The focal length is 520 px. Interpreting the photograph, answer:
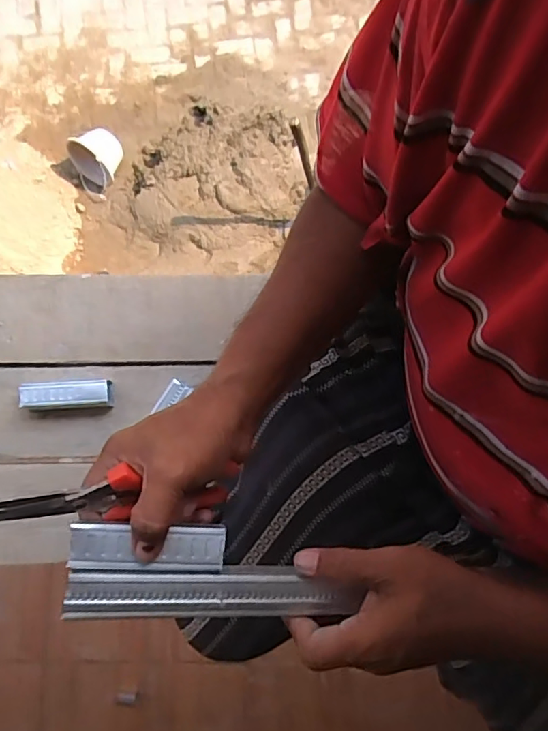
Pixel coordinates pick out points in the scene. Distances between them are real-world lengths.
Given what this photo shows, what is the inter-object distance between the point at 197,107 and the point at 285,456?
2420mm

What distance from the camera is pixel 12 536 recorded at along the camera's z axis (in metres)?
0.618

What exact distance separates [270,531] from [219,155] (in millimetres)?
2183

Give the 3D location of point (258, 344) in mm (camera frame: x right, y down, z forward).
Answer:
(-11, -16, 392)

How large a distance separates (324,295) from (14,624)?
2279 millimetres

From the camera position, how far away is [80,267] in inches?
90.98

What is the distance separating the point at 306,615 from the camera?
380 mm

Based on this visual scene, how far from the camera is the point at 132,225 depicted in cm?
242.1

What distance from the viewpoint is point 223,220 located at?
238.3cm

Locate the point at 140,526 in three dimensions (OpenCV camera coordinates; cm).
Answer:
(-8.6, 10.3, 33.6)

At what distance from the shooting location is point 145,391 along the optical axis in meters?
0.640

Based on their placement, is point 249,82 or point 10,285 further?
point 249,82

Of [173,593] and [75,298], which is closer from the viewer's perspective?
[173,593]

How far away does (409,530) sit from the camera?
510 millimetres

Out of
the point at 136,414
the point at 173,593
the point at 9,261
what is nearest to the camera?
the point at 173,593

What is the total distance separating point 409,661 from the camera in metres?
0.346

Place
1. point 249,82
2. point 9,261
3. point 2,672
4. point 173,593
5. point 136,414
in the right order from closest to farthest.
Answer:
point 173,593, point 136,414, point 2,672, point 9,261, point 249,82

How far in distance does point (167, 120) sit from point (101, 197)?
1.633 ft

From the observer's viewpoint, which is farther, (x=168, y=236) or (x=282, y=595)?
(x=168, y=236)

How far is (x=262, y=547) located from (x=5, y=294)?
1.425 ft

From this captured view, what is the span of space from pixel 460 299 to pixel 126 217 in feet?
7.651

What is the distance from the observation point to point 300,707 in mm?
1992

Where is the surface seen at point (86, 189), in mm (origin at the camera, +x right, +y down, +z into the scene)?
(-875, -821, 2437)
